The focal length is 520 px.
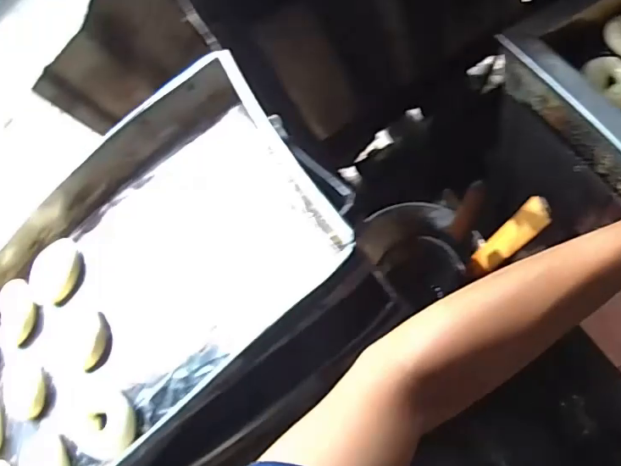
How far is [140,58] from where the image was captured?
81.1 centimetres

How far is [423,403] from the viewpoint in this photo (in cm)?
27.6

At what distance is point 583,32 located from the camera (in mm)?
630

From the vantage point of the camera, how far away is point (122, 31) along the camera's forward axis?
0.754 metres

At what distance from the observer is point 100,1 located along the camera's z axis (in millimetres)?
692

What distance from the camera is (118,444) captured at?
1.714 feet

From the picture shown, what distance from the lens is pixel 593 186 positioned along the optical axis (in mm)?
615

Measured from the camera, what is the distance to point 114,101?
0.803 meters
